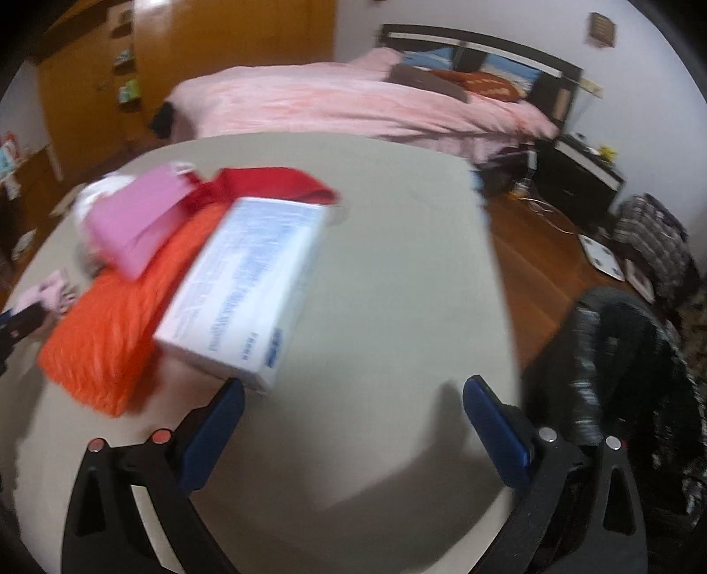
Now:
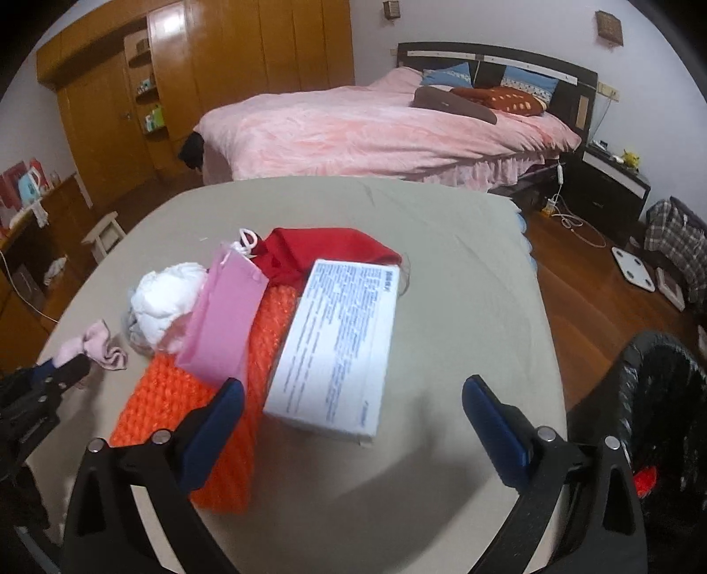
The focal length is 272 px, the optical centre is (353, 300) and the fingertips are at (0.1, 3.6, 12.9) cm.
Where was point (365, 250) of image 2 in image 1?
[303, 188]
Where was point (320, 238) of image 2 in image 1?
[261, 176]
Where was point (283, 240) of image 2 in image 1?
[227, 179]
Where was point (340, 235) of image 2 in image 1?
[281, 174]
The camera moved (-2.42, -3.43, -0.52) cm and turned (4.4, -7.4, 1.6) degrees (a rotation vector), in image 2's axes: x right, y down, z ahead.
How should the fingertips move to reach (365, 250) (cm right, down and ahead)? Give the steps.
In image 1: (303, 188)
Lens distortion: too large to triangulate
Depth ≈ 21.7 cm
Right of the camera = (x - centre x) × depth / focal length = (365 - 353) × 21.7 / 272 = 1.0 cm
Down from the camera = (y - centre y) × depth / focal length = (250 - 300) × 21.7 / 272 = -4.0 cm
Offset = (right, down, depth) - fingertips = (1.0, -4.0, 21.7) - (0.1, 3.6, 12.9) = (0.9, -7.6, 8.8) cm
If I closed now, would that point be between the fingertips? no
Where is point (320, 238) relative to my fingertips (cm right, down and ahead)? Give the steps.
In image 1: (261, 176)
Lens distortion: too large to triangulate
Depth ≈ 22.4 cm
Right of the camera ≈ -2.8 cm
Down from the camera ≈ -5.3 cm
Offset = (right, down, depth) - fingertips = (-2.8, -5.3, 22.4) - (0.1, 3.6, 12.9) = (-2.9, -8.9, 9.5) cm
If I closed now, would that point be between the fingertips? no
